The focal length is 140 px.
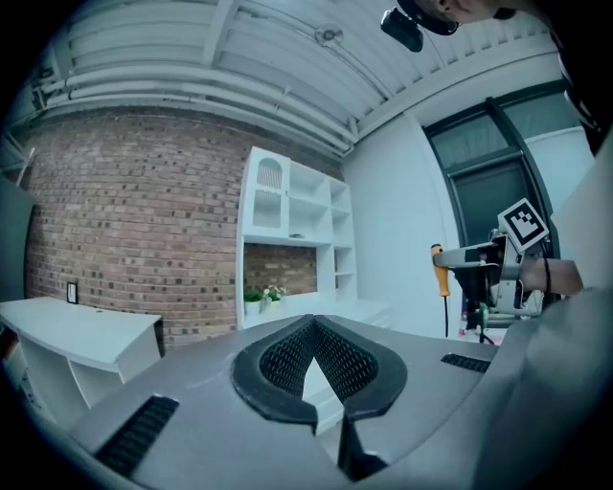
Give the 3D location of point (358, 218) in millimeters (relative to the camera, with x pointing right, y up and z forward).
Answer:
(594, 307, 1689)

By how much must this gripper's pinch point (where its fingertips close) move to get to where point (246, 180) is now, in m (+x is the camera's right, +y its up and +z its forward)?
(-0.428, 0.479, 0.769)

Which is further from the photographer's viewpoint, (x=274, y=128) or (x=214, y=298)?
(x=274, y=128)

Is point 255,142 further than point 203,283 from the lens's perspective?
Yes

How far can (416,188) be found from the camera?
114.1cm

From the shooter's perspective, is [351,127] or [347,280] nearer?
[347,280]

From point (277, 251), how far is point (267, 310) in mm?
497

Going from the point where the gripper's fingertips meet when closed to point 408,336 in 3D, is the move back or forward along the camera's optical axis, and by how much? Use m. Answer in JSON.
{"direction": "back", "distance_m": 0.044}

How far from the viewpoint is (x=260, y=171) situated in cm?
90.5

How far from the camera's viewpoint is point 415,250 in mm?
1140

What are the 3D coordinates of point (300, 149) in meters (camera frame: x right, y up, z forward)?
(-0.112, 1.138, 1.565)

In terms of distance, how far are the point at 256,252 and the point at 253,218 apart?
1.154ft

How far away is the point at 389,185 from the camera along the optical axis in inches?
54.03

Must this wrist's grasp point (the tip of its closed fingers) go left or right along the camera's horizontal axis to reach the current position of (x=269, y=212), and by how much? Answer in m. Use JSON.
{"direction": "left", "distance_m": 0.275}

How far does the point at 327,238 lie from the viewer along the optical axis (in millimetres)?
1237

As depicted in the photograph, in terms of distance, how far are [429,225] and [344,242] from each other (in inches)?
31.62

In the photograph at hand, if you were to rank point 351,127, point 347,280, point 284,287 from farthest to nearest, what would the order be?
point 351,127 → point 347,280 → point 284,287

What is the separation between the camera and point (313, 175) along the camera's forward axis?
1.26 m

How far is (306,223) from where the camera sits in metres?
1.38

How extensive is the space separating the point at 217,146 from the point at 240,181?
0.41 m

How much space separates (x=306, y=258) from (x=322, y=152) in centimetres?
146.7

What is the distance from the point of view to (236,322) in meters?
0.95

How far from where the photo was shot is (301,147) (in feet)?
5.18

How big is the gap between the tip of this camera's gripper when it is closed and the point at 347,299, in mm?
1329

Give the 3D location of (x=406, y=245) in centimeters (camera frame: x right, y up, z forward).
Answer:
(90.5, -1.4, 120.8)

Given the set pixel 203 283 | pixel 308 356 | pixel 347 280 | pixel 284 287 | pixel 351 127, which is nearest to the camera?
pixel 308 356

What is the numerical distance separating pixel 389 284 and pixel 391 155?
1397 millimetres
